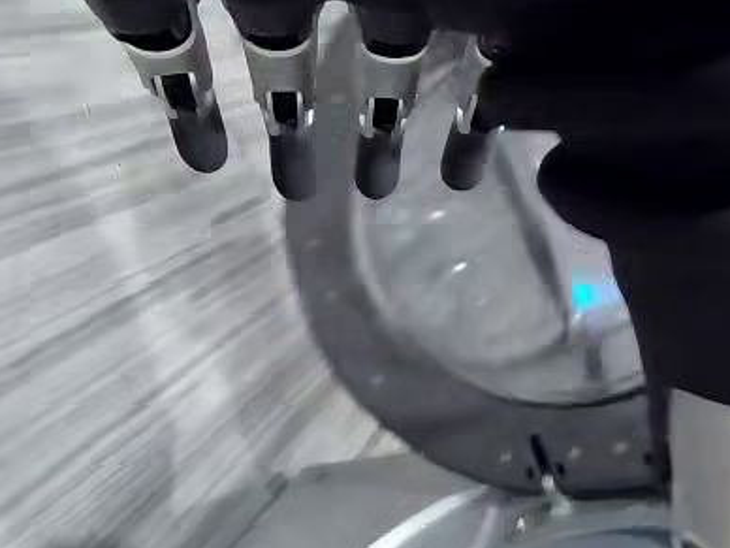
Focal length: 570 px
**Tell me if the surface at (672,341) is nearer to the camera than 20 cm.**
yes

**What is the Euclidean distance between the surface at (550,168) and the surface at (140,59), in cm? Tell me briefly.**
About 9.6 cm apart.

**What's the depth of the surface at (160,31) in this frame, in cm? Tell me briefly.**
11.0 cm or so.

